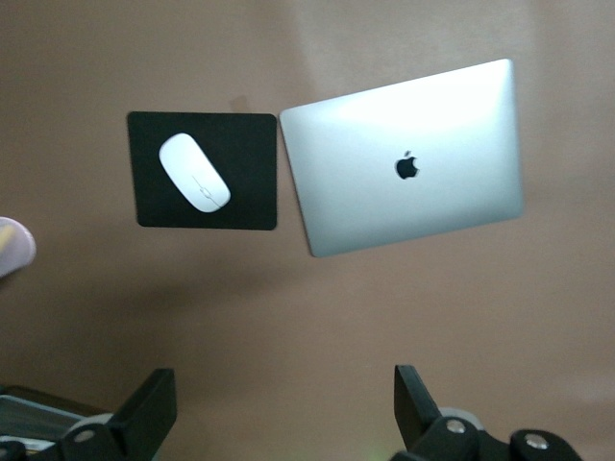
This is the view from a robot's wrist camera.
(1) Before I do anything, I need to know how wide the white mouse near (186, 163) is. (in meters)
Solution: 0.055 meters, roughly.
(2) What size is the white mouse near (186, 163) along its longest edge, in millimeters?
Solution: 112 millimeters end to end.
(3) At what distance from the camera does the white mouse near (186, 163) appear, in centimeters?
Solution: Looks like 49.7 centimeters.
